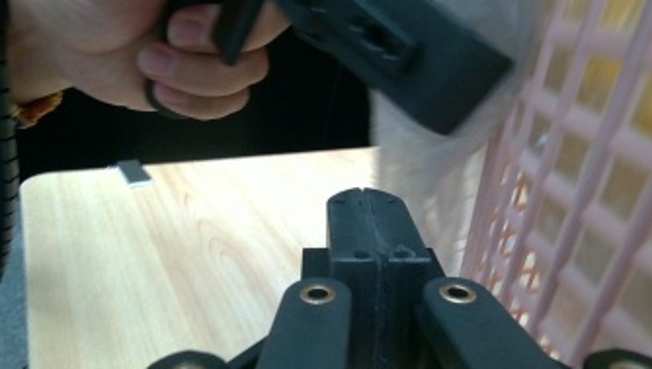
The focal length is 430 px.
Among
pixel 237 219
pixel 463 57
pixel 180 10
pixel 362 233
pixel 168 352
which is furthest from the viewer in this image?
pixel 237 219

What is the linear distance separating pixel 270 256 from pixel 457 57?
253mm

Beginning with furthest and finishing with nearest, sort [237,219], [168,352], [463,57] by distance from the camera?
[237,219] → [168,352] → [463,57]

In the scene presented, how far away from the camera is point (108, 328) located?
0.825 ft

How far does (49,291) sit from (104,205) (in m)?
0.107

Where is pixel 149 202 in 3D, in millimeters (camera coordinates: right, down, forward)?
(-159, 16, 379)

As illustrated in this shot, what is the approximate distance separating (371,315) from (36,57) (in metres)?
0.173

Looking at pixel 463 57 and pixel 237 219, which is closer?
pixel 463 57

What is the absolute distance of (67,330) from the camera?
9.67 inches

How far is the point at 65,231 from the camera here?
12.74 inches

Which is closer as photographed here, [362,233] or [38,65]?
[362,233]

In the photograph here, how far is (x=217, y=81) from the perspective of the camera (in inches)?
6.34

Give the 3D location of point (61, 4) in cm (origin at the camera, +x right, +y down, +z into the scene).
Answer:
(-8.9, -6.1, 14.2)

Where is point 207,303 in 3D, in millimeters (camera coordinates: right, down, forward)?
(-80, 81, 284)

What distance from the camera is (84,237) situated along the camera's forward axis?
12.67 inches

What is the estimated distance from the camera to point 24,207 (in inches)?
13.40

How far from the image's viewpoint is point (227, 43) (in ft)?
0.470

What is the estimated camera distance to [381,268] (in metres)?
0.080

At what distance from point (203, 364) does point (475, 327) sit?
39mm

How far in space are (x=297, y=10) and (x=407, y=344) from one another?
0.315 ft

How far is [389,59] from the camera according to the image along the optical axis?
12.8 cm

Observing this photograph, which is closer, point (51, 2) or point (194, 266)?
point (51, 2)
